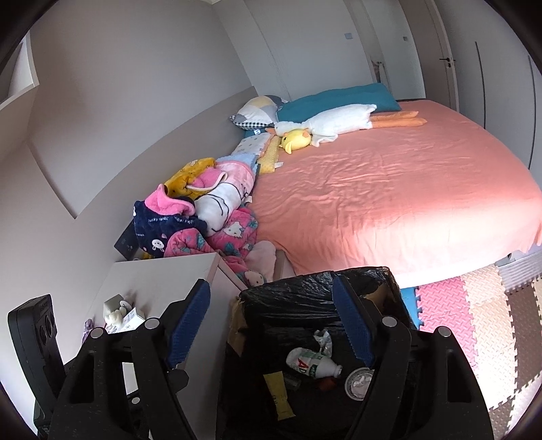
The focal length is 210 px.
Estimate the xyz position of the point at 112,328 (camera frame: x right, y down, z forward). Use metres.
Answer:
(-0.336, 0.213, 0.308)

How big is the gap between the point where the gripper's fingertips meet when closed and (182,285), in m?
0.319

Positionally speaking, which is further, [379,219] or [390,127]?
[390,127]

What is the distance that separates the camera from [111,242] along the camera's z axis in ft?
1.962

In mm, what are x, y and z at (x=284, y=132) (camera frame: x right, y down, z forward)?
(94, -702, 1424)

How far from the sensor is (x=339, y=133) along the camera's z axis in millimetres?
1271

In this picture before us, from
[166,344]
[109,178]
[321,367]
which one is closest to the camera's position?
[166,344]

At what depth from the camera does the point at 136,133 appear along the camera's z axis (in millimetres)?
732

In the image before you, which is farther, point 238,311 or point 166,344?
point 238,311

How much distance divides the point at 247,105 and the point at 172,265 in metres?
1.720

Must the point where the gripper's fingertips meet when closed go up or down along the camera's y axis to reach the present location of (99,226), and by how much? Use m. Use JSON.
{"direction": "up", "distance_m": 0.040}

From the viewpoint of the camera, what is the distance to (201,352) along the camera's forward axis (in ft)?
0.997

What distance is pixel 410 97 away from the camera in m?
2.619

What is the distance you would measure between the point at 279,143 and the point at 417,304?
4.504 feet

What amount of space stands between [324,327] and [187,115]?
4.290 feet

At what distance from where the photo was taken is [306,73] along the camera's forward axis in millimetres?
2093

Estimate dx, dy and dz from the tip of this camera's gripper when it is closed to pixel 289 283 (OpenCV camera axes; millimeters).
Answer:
(35, 75, 282)

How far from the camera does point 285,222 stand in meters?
0.839

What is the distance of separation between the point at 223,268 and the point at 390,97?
183.9 cm

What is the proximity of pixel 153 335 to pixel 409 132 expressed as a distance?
144.4cm

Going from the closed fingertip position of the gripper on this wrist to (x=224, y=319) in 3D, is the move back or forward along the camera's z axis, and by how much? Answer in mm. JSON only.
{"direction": "forward", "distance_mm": 262}

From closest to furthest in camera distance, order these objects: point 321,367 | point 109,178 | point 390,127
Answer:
1. point 321,367
2. point 109,178
3. point 390,127

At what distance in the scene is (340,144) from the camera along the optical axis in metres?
1.171

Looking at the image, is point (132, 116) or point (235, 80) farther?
point (235, 80)

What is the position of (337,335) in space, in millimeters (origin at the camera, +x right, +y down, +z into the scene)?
(167, 274, 460)

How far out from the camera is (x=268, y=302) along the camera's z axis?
0.433 metres

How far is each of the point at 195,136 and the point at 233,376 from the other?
1257 millimetres
